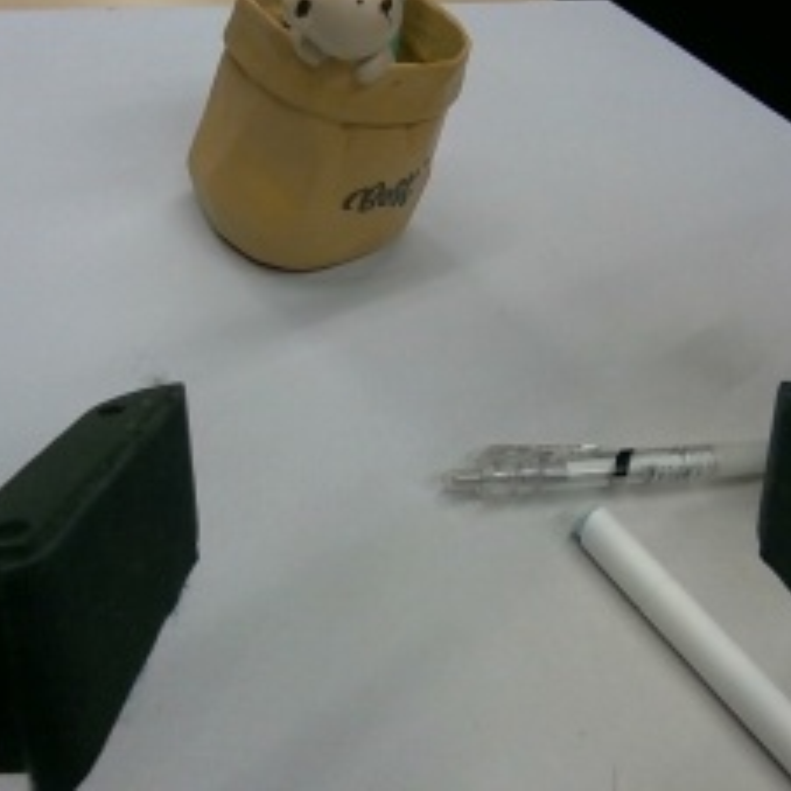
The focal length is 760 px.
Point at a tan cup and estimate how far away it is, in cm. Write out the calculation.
Position in the image: (313, 141)
Opposite edges: (211, 89), (433, 155)
Span in the image = sqrt((433 - 211)**2 + (155 - 89)**2) = 232 px
Real span ~ 7.4 cm
Depth = focal length * real span / span in the image = 760 * 7.4 / 232 = 24.2 cm
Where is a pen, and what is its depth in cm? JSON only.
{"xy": [516, 467], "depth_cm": 22.9}
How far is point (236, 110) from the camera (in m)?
0.236
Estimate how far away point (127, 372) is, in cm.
21.6
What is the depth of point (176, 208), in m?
0.272
